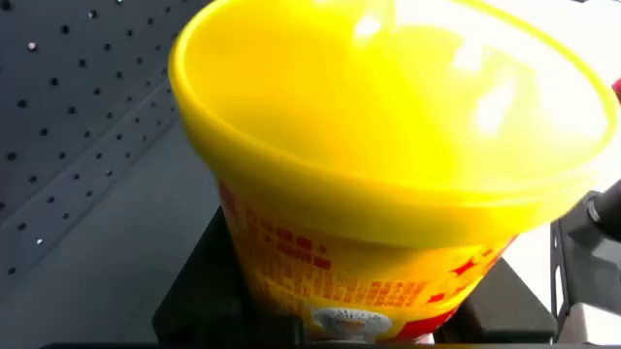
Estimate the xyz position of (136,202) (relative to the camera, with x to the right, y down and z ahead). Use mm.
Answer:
(-164, 20, 299)

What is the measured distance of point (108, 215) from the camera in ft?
0.94

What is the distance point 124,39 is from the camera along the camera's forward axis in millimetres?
272

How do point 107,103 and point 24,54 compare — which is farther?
point 107,103

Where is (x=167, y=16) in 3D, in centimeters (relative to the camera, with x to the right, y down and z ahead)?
(-14.1, -16.4, 31.3)

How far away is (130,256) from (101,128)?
11.5 cm

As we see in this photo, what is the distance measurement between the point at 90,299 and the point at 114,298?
0.058 feet

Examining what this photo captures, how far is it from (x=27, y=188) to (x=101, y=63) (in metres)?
0.11

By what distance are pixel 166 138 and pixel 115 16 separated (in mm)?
130

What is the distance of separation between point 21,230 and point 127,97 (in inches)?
5.38

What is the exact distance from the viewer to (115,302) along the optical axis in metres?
0.24

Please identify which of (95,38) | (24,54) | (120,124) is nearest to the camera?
(24,54)

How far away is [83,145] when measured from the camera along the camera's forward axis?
264mm

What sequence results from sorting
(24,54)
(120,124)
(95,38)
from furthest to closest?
(120,124) → (95,38) → (24,54)

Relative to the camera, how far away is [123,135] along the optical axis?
0.993 feet

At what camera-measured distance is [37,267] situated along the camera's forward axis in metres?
0.25

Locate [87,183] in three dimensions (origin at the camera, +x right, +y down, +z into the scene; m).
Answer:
(-0.195, 0.002, 0.277)

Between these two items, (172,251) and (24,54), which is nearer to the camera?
(24,54)

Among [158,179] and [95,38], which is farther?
[158,179]

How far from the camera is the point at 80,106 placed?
0.820 feet

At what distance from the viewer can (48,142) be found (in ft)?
0.77

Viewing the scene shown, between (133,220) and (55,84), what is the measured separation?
0.12 m

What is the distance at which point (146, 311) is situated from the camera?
0.24 m
